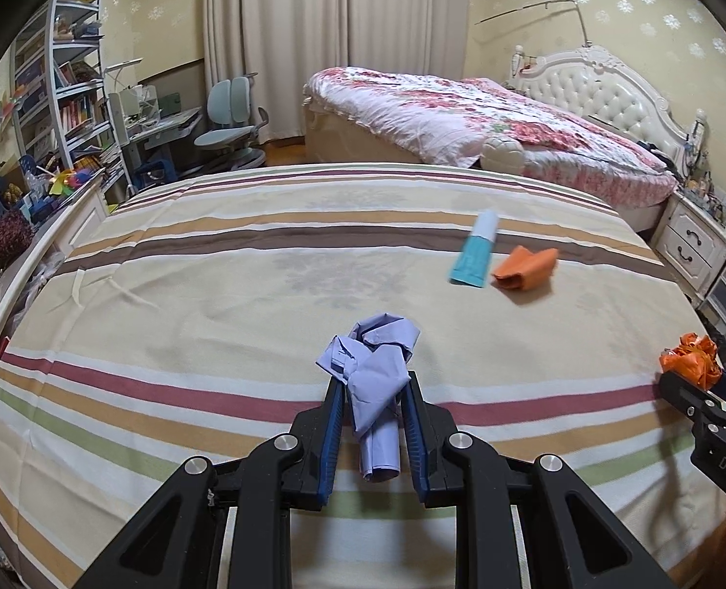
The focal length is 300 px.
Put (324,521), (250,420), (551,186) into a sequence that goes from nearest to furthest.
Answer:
1. (324,521)
2. (250,420)
3. (551,186)

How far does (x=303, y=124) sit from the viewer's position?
7.852 feet

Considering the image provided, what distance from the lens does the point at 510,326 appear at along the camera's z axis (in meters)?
0.164

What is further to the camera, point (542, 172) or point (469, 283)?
point (542, 172)

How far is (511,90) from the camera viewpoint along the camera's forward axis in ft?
6.719

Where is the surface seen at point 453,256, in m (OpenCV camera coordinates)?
(0.067, -0.028, 0.214)

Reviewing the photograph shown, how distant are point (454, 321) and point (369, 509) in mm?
112

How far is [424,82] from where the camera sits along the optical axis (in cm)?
170.8

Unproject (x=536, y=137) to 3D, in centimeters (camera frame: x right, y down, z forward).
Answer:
(42.1, -39.6, 57.7)

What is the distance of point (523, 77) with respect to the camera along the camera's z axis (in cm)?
198.7

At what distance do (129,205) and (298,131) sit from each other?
8.243ft

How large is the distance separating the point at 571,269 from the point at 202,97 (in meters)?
2.881

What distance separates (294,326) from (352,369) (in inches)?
2.68

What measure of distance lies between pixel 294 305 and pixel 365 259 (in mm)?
62

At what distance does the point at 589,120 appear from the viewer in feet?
4.388

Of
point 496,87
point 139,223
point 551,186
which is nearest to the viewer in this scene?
point 139,223

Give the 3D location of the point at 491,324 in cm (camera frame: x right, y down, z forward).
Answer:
(7.6, 1.7, 16.6)

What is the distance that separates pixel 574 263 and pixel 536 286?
0.065 meters

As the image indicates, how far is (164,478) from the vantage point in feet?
0.323

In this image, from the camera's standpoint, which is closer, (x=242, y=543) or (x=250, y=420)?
(x=242, y=543)

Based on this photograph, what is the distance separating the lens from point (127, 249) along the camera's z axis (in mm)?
243

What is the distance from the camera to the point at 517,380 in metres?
0.138

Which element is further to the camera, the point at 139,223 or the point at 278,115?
the point at 278,115
